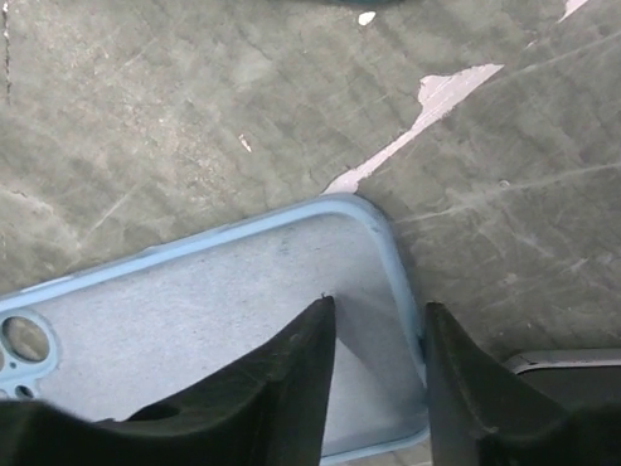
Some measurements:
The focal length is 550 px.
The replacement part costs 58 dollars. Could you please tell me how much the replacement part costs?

58 dollars

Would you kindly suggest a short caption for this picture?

Gripper over a blue phone case

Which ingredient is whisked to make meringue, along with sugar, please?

Egg whites

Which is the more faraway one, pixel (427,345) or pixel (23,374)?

pixel (23,374)

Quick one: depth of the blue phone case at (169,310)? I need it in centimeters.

roughly 16.7 centimetres

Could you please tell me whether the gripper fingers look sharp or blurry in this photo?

Somewhat blurry

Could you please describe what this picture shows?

Two dark gripper fingers reach over a light blue phone case lying on a worn grey surface with pale chipped patches, with part of a dark object at the lower right.

